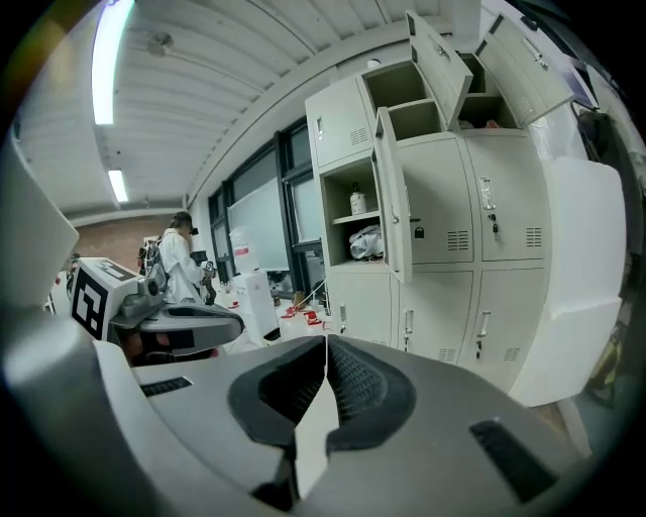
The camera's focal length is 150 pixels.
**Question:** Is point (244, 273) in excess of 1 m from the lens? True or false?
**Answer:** True

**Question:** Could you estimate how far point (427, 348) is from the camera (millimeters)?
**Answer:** 512 mm

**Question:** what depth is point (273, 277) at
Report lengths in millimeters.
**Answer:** 2394 mm

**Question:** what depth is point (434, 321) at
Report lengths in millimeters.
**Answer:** 488 mm

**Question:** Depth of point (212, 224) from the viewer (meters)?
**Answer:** 3.245 m

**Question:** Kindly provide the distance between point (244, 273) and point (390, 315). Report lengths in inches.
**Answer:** 60.0 in

